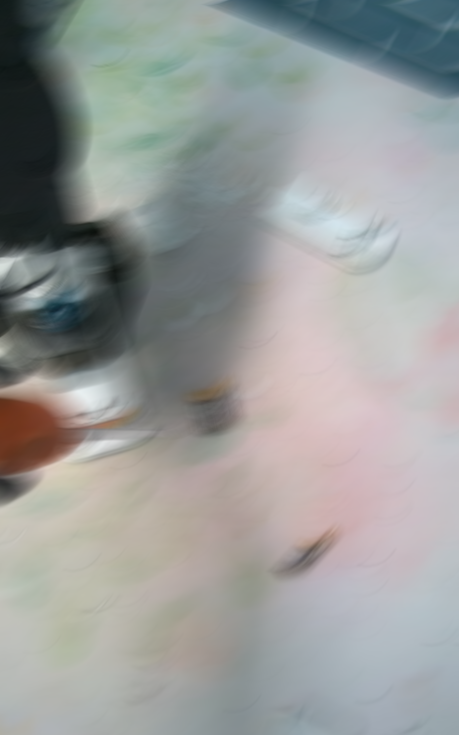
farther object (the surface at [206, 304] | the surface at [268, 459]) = The surface at [206, 304].
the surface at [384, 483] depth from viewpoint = 353 millimetres.
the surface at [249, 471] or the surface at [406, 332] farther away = The surface at [406, 332].
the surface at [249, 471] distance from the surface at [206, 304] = 174 millimetres.
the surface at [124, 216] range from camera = 413 millimetres.
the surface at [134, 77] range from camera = 502 millimetres.
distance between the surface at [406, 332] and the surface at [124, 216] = 317 millimetres.
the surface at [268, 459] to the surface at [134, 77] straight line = 483 millimetres.
